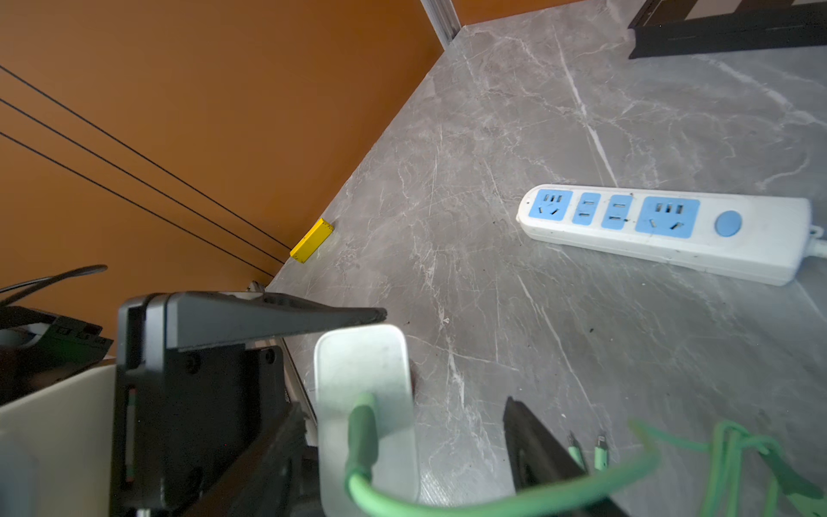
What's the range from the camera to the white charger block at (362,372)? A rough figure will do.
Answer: 9 cm
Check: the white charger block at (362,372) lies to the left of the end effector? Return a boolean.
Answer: True
